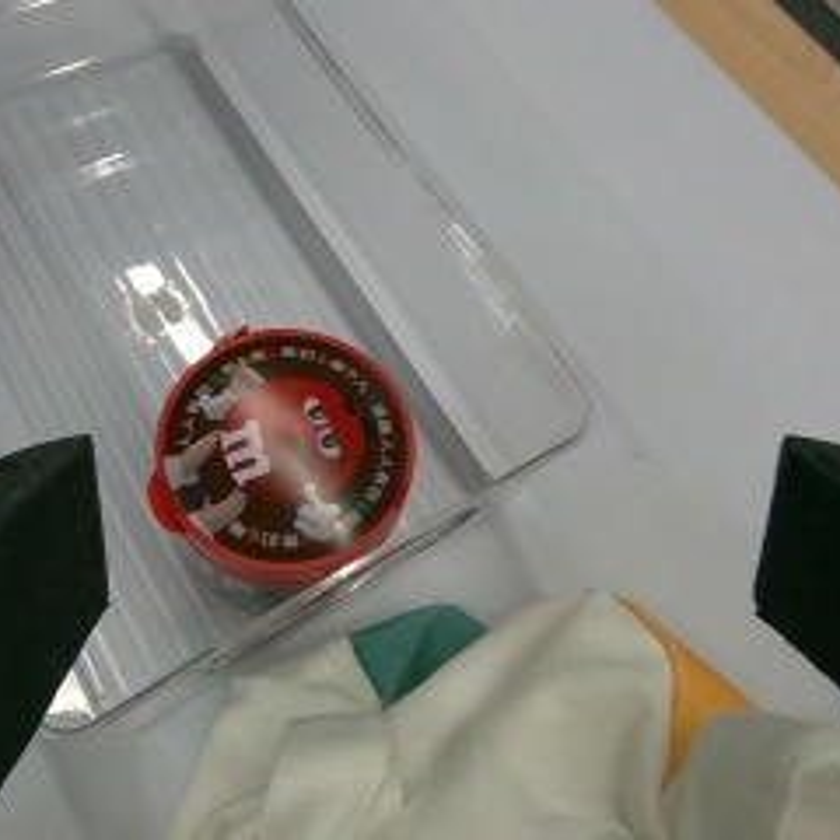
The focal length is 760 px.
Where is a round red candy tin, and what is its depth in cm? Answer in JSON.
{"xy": [281, 477], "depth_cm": 18.1}
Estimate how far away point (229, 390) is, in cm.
18.9
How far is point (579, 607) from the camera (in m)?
0.219
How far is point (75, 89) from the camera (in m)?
0.320
